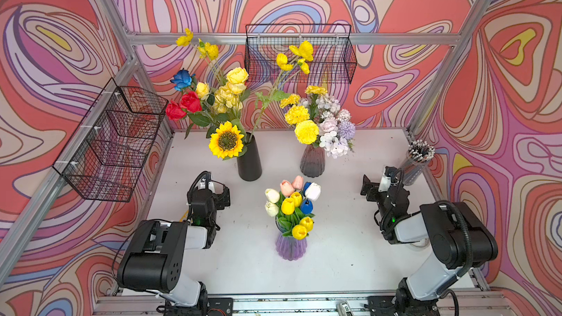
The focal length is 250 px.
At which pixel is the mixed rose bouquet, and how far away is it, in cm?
(220, 96), 76.4 cm
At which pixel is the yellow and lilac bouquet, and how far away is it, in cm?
(316, 116), 91.9 cm
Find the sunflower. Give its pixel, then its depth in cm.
(227, 141), 66.9 cm
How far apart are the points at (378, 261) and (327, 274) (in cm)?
17.8
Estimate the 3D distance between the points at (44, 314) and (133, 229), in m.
0.378
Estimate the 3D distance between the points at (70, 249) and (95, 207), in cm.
13.5
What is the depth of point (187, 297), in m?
0.598
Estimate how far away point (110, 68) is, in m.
0.845
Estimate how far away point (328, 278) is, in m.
0.810
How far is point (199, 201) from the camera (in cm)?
71.3
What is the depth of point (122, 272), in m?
0.446
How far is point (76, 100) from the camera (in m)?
0.696
